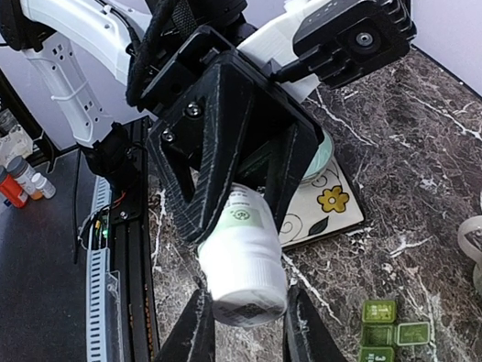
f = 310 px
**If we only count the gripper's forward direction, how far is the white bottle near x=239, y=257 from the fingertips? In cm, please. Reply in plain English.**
The white bottle near x=239, y=257 is 0.5 cm ahead.

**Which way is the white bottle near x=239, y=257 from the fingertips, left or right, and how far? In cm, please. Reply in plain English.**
0.3 cm to the left to line up with the white bottle near x=239, y=257.

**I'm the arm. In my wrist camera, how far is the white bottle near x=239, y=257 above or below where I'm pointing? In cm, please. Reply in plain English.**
Shift 1.6 cm up to line up.

